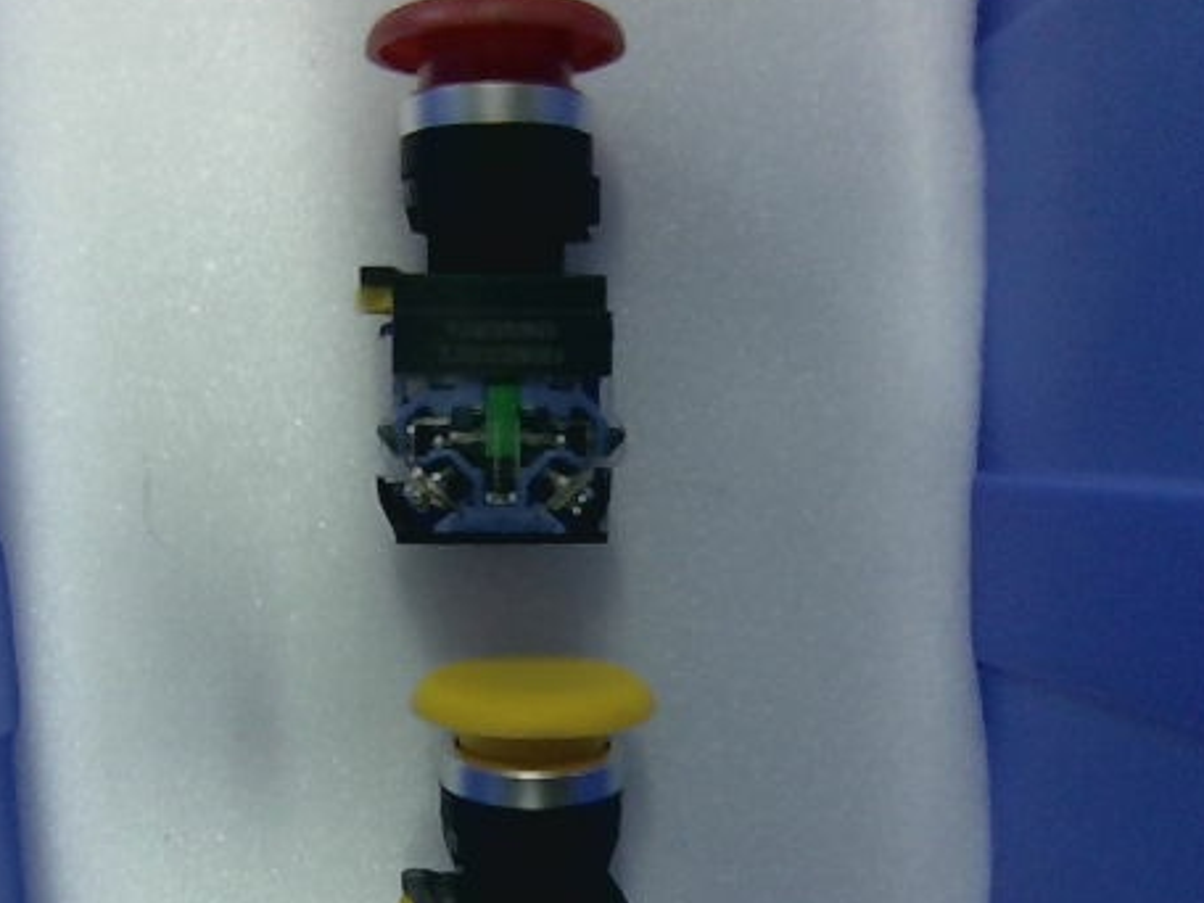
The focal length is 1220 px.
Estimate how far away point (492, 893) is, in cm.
19.2
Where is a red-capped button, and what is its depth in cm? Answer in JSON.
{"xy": [524, 38], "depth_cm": 17.2}
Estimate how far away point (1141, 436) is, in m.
0.168
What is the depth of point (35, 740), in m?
0.213
